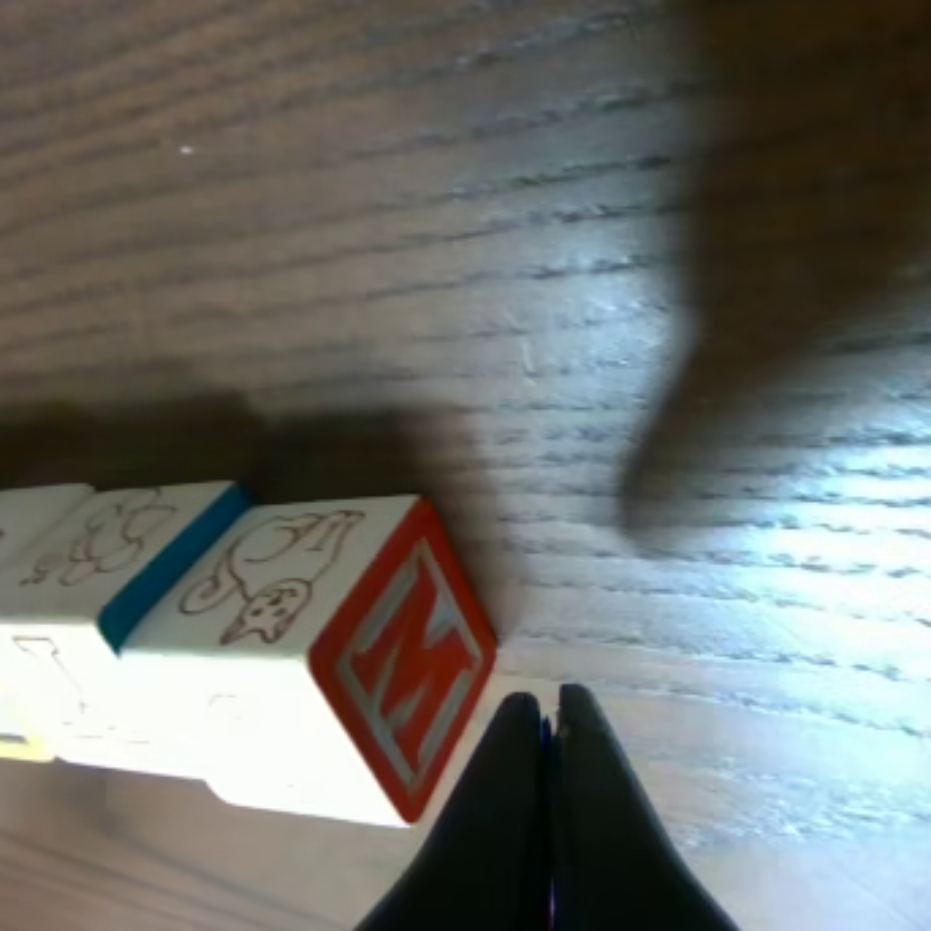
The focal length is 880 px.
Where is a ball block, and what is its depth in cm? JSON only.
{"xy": [55, 609], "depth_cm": 10.5}
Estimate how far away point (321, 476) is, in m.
0.12
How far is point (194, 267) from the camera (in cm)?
10.5
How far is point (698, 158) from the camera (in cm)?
7.8
